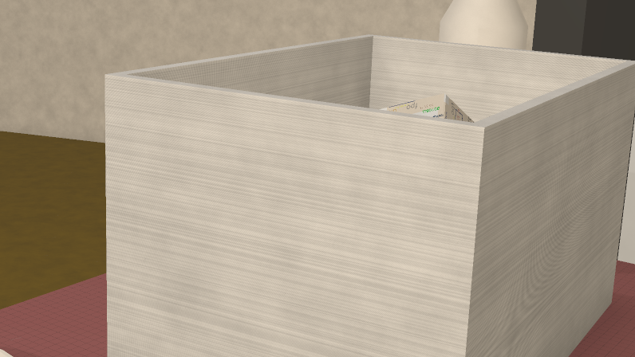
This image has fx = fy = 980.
If you measured from the camera, would the spot at pixel 95,268 or the spot at pixel 207,81 be closer? Tell me briefly.
=> Going with the spot at pixel 207,81.
Do you think the spot at pixel 513,129 or the spot at pixel 190,66 is closer to the camera? Tell me briefly.
=> Going with the spot at pixel 513,129.
For this image, determine the depth of the spot at pixel 207,296. Report lengths in m. No need to be exact. Tell me briefly.
=> Looks like 0.63 m.
What's the distance from my viewpoint to the spot at pixel 258,251, in m? No need to be exact. Tell me briefly.
=> 0.60 m, roughly.
